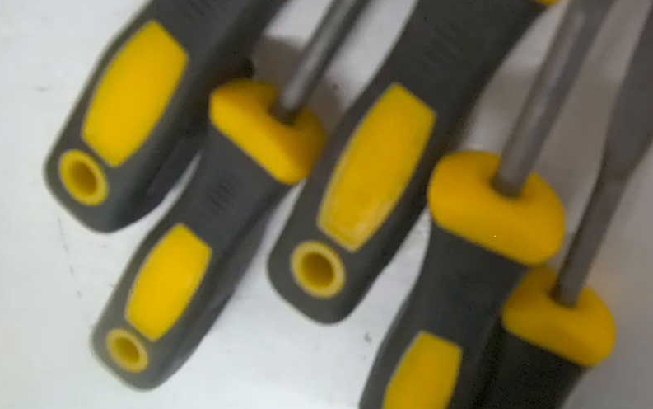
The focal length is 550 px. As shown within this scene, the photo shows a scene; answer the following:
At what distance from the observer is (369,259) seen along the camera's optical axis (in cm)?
7.5

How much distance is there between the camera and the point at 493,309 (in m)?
0.070

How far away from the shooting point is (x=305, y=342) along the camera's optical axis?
103 mm

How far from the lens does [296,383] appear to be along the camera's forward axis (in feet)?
0.358

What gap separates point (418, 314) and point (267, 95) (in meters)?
0.035

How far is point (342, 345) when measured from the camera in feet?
0.328

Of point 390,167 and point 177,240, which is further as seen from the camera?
point 177,240

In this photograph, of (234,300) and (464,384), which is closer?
(464,384)

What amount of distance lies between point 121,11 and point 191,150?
0.021 meters

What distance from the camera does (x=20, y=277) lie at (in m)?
0.129

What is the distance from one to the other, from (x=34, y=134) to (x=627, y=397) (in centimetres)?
10.7

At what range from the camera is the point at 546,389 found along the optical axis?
7.5cm

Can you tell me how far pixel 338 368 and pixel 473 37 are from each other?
0.207ft

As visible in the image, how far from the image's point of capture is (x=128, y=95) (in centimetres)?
8.2

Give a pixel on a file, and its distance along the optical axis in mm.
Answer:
(526, 389), 76 mm

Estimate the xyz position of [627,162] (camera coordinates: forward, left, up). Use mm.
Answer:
(63, -38, 5)

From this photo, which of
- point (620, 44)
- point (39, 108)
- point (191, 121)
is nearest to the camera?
point (620, 44)

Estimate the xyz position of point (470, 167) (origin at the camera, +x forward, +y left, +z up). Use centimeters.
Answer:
(6.5, -1.8, 0.4)
